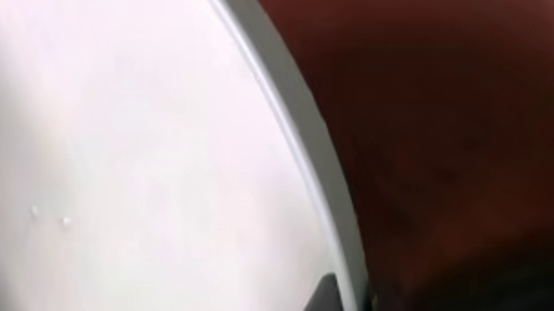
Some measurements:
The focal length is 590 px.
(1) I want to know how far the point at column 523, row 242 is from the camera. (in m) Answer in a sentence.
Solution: From the lens, the point at column 523, row 242 is about 0.276 m away.
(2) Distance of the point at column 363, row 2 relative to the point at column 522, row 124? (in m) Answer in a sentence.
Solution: The Euclidean distance from the point at column 522, row 124 to the point at column 363, row 2 measures 0.118 m.
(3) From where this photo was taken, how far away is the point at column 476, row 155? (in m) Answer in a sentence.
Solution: The depth of the point at column 476, row 155 is 0.296 m.
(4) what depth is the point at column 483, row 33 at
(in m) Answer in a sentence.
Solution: The z-distance from the camera to the point at column 483, row 33 is 0.318 m.
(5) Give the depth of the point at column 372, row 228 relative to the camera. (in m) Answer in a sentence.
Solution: From the lens, the point at column 372, row 228 is about 0.296 m away.
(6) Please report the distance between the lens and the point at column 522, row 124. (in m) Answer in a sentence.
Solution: In camera coordinates, the point at column 522, row 124 has a depth of 0.295 m.
